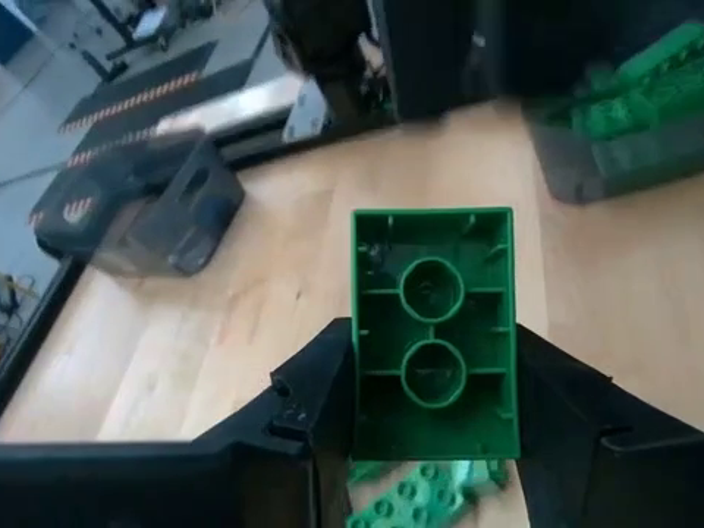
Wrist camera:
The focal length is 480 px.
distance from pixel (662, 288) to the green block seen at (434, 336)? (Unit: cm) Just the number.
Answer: 24.6
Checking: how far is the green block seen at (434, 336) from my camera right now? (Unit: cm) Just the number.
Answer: 9.1
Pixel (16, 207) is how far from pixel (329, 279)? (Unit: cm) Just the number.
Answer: 361.3
